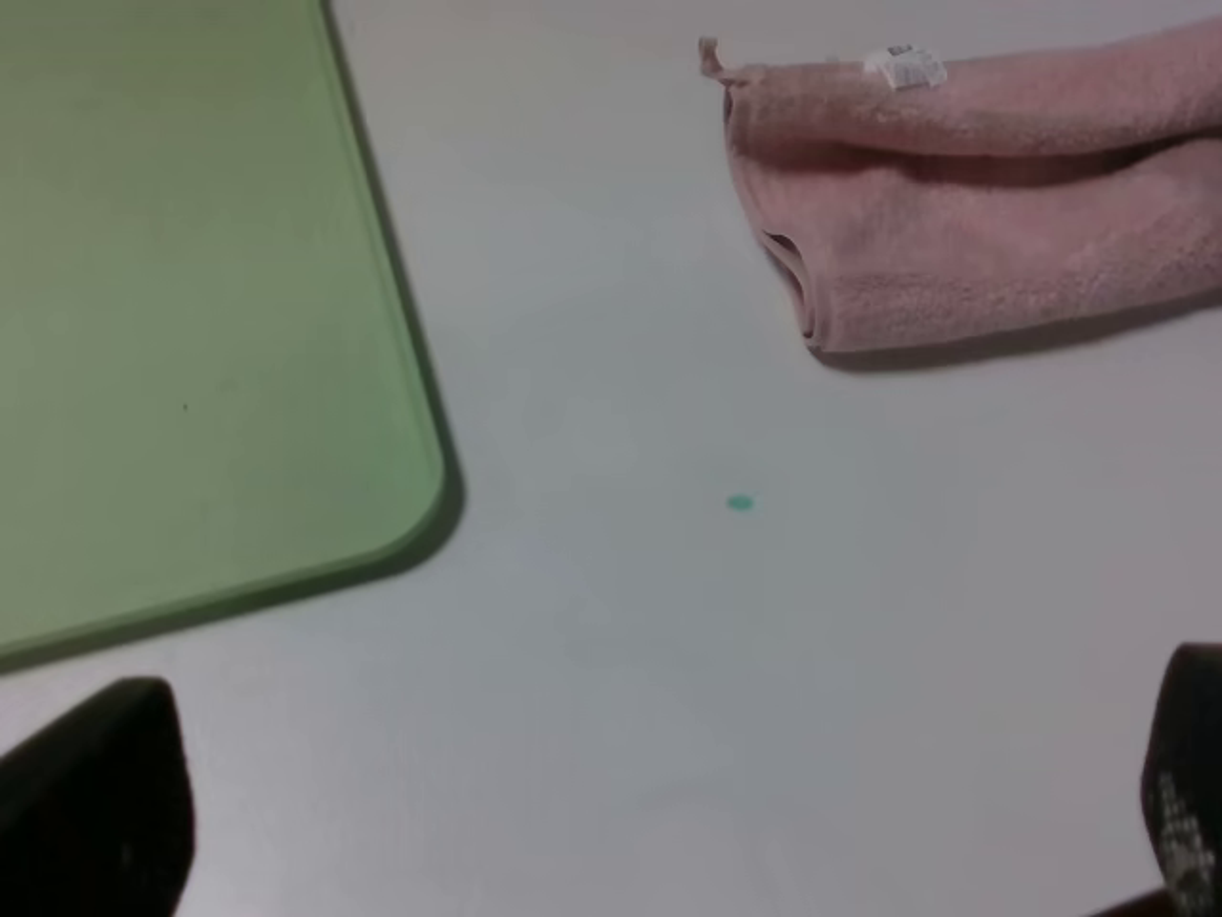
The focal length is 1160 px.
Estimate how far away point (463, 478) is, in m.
0.426
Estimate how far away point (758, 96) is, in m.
0.483
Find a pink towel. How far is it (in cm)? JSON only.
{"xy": [1028, 191], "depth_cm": 48.1}
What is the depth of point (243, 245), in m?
0.484
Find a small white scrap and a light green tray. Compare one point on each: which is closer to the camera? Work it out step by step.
Small white scrap: pixel (909, 67), depth ≈ 50.5 cm
Light green tray: pixel (218, 447), depth ≈ 43.0 cm
Compare the depths: 43.0 < 50.5
Closer to the camera: light green tray
